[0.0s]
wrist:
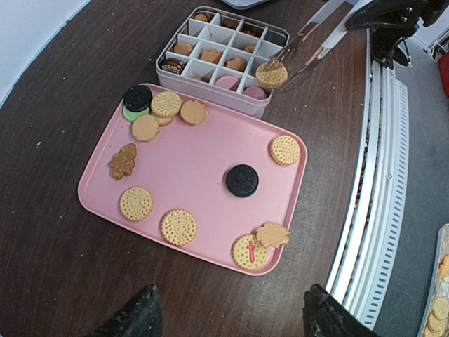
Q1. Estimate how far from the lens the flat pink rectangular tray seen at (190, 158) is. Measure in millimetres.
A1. Approximately 337mm.

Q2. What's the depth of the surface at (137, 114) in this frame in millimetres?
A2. Approximately 337mm.

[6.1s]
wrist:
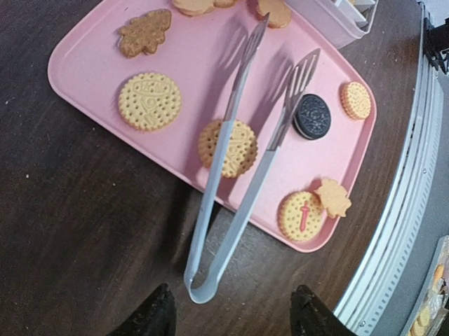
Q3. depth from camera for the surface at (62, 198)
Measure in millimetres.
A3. Approximately 151mm.

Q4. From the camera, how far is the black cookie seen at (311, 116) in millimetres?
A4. Approximately 213mm.

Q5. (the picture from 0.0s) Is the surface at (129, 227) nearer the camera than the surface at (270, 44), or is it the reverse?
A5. The surface at (129, 227).

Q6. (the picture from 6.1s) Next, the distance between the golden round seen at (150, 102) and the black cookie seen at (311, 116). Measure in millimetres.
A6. Approximately 147mm.

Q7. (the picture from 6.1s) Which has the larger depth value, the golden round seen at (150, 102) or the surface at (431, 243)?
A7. The surface at (431, 243).

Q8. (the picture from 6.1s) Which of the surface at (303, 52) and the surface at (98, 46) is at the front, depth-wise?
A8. The surface at (98, 46).

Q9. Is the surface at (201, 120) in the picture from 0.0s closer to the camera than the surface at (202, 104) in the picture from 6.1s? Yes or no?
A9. No.

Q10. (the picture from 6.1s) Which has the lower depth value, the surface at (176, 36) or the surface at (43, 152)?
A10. The surface at (43, 152).

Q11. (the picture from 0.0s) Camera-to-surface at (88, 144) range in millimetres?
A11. Approximately 328mm.

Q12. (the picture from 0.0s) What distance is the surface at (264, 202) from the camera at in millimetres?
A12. Approximately 334mm.

